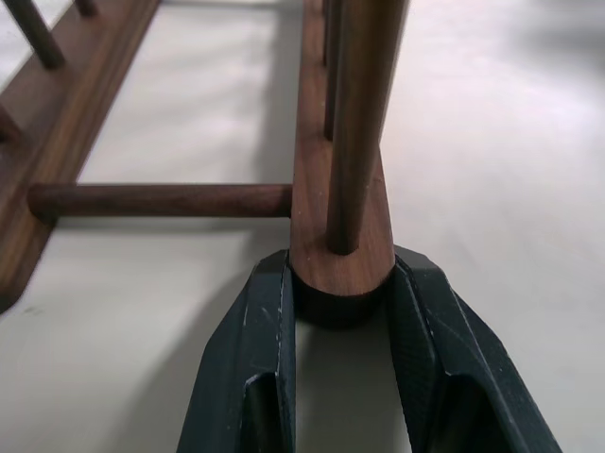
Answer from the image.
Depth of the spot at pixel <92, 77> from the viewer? Around 13.5 cm.
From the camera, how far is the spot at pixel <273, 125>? Around 14.0 cm.
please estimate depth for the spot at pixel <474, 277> Around 10.4 cm.
